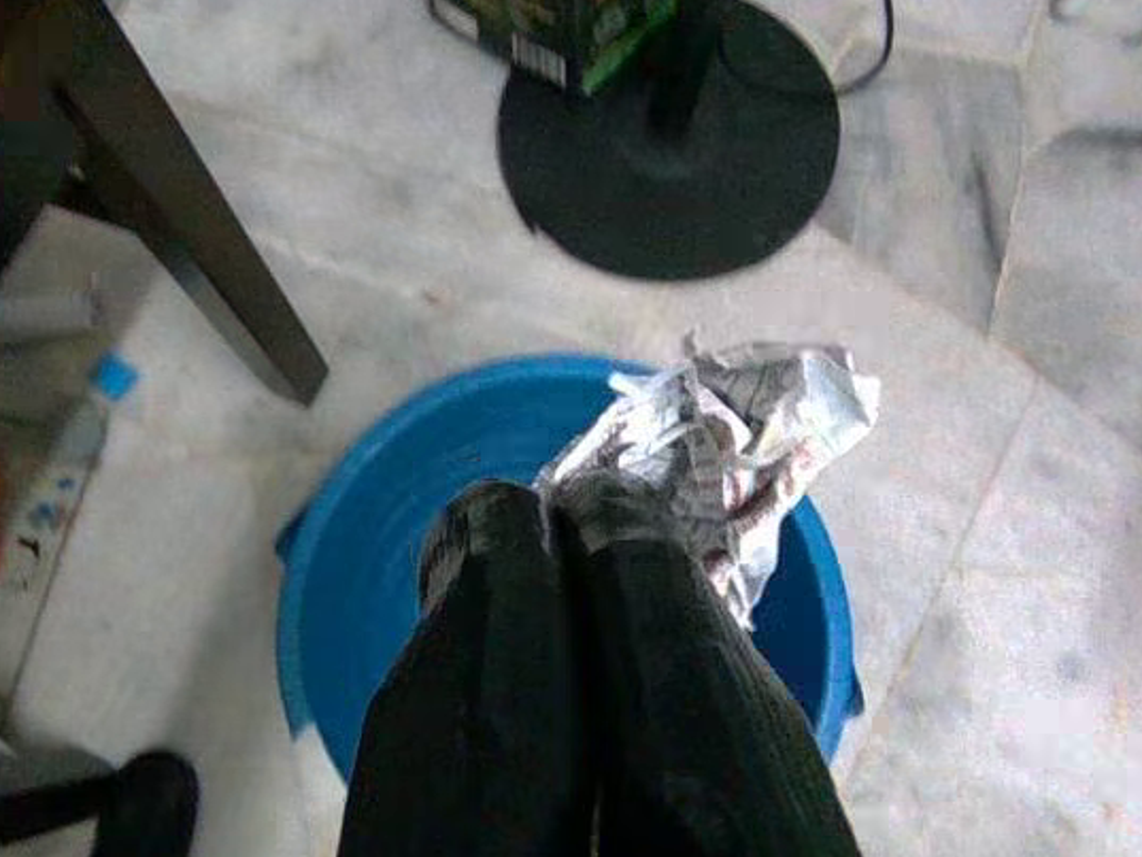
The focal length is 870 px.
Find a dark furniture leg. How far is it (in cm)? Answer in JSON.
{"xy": [147, 175], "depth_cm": 37.1}
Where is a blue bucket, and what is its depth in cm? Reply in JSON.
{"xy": [360, 513], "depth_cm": 44.3}
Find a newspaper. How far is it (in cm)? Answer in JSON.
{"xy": [739, 428], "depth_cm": 11.5}
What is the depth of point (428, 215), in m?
0.718
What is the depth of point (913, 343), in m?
0.680
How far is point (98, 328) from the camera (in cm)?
70.3
